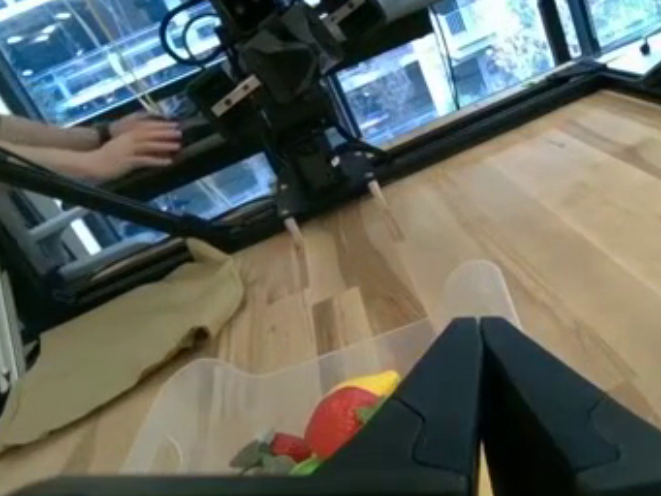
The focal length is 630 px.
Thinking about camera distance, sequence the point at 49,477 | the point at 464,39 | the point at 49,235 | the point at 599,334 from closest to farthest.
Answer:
the point at 599,334 < the point at 49,477 < the point at 49,235 < the point at 464,39

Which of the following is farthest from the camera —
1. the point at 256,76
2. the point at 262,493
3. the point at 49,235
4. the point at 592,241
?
the point at 49,235

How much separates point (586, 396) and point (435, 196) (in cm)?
61.0

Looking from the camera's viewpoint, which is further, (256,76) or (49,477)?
(256,76)

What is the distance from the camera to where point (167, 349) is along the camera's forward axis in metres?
0.576

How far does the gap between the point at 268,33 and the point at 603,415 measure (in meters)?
0.556

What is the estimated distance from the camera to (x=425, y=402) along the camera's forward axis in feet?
0.240

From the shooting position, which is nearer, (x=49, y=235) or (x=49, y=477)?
(x=49, y=477)

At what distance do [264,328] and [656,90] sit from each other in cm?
48.5

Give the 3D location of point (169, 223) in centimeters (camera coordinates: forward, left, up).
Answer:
(76.7, 18.2, 2.8)

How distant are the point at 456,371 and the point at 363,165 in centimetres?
70.2

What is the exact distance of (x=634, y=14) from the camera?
2.823 meters

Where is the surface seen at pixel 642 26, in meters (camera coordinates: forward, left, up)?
(2.842, -1.505, 1.074)

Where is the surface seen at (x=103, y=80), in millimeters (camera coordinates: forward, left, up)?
(2965, 990, 748)

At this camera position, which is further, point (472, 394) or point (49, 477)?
point (49, 477)

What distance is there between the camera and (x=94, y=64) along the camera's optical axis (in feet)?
9.637

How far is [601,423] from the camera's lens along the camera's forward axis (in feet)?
0.213

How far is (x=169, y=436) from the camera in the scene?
35.4cm

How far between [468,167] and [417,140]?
12.3 centimetres

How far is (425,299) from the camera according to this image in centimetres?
49.0

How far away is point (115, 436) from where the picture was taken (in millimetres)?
510

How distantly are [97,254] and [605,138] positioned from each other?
2.189ft

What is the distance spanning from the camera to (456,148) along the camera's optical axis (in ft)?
2.521
